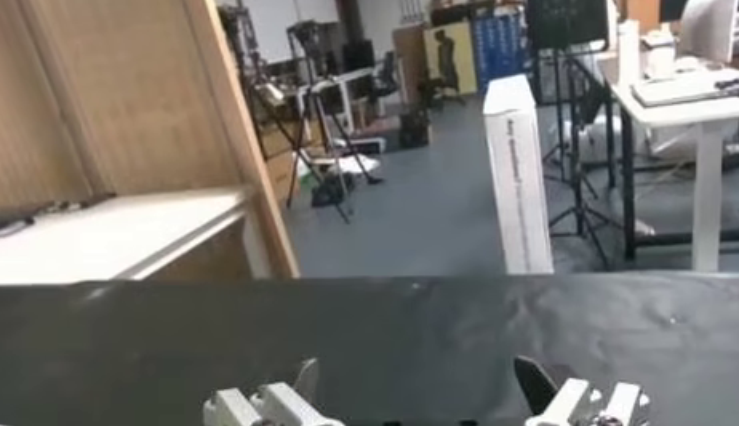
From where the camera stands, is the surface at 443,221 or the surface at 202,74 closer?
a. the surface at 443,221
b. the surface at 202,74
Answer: b. the surface at 202,74
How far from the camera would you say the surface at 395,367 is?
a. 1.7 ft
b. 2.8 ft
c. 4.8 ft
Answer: a. 1.7 ft
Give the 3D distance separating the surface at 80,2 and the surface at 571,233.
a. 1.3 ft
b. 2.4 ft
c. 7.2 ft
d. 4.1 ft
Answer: c. 7.2 ft
